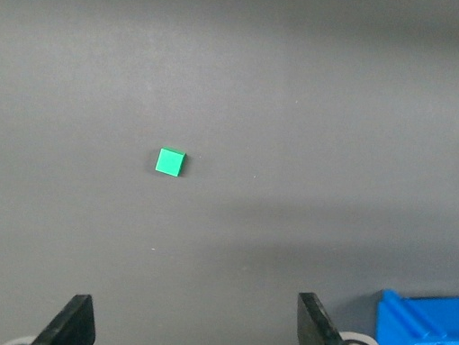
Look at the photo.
Input: Width across the green cube, please. No need to be exact. Tell me briefly.
Output: 0.04 meters wide.
Input: I'd like the distance from the camera to the green cube. No need to be exact. Tell me briefly.
Output: It's roughly 0.56 meters from the lens.
